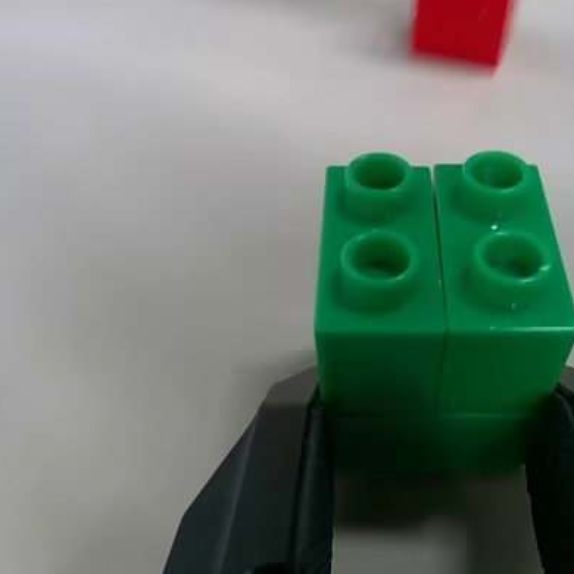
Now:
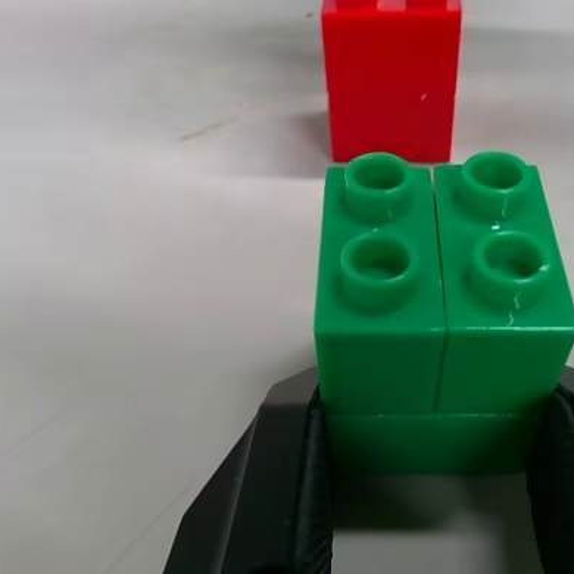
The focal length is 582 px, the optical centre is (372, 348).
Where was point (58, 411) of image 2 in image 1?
[196, 153]
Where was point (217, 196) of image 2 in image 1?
[325, 71]
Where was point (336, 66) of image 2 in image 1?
out of view
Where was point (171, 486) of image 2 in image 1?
[253, 192]
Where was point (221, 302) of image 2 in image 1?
[309, 121]
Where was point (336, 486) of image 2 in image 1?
on the gripper
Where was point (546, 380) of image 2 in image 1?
on the gripper
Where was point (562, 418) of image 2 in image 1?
on the gripper
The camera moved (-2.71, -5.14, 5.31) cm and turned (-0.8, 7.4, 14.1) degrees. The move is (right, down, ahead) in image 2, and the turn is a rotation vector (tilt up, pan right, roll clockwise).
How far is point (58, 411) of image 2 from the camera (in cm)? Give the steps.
Same point in image 1: (196, 153)
Lens distortion: small
Without the rotation = (196, 153) rotated by (0.8, -7.4, -14.1) degrees = (63, 194)
Parallax in y = 194 - 411 = -217 px
Pixels from centre = 194 - 348 = -154 px
Depth = (focal length × move down - pixels from centre × move ahead) / parallax = (582 × (-5.14) - (-154) × 5.31) / (-217) = (-2991.48 - (-817.74)) / (-217) = -2173.74 / (-217) = 10.0 cm
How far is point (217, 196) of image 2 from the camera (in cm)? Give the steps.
Same point in image 1: (325, 71)
Lens distortion: small
Without the rotation = (325, 71) rotated by (0.8, -7.4, -14.1) degrees = (178, 83)
Parallax in y = 83 - 196 = -113 px
Pixels from centre = 83 - 348 = -265 px
Depth = (focal length × move down - pixels from centre × move ahead) / parallax = (582 × (-5.14) - (-265) × 5.31) / (-113) = (-2991.48 - (-1407.15)) / (-113) = -1584.33 / (-113) = 14.0 cm
